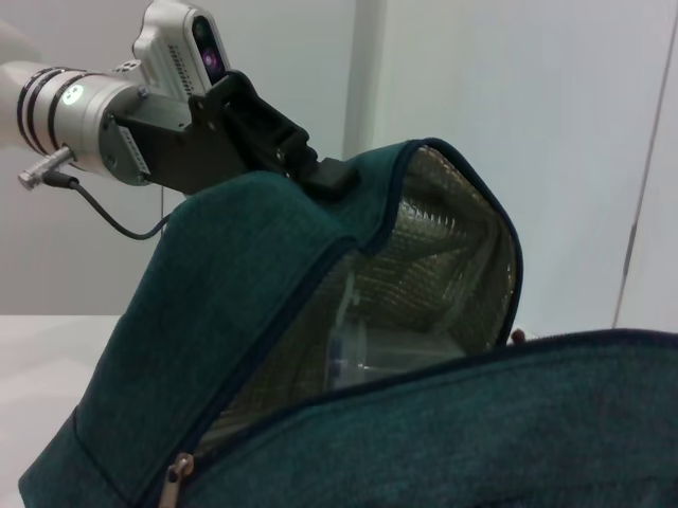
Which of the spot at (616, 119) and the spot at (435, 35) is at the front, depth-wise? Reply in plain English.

Between the spot at (616, 119) and the spot at (435, 35), the one more in the foreground is the spot at (616, 119).

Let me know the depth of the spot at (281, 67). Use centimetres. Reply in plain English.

The depth of the spot at (281, 67) is 118.2 cm.

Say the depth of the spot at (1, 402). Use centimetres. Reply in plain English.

From the viewpoint of this photo, the spot at (1, 402) is 49.4 cm away.

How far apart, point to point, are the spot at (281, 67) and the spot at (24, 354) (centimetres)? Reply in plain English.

The spot at (281, 67) and the spot at (24, 354) sit about 76.5 cm from each other.

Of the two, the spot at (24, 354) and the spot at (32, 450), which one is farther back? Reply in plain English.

Between the spot at (24, 354) and the spot at (32, 450), the one lying at greater depth is the spot at (24, 354).

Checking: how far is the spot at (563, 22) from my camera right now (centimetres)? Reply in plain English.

The photo places the spot at (563, 22) at a depth of 59.4 cm.

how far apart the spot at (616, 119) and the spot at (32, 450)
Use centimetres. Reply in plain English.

Taking depth into account, the spot at (616, 119) and the spot at (32, 450) are 51.1 cm apart.

